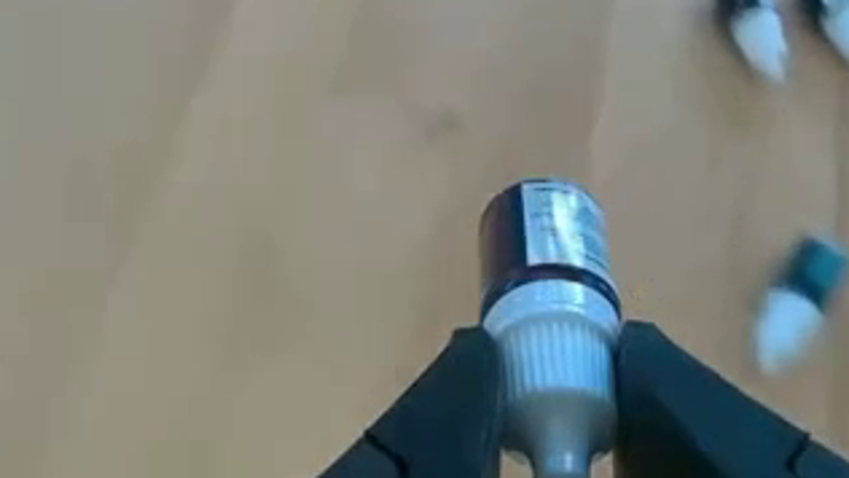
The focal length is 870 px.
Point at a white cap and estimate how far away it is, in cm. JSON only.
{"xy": [756, 28], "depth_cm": 33.2}
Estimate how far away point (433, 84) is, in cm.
32.4
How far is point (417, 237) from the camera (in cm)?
29.8
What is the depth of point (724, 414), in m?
0.078
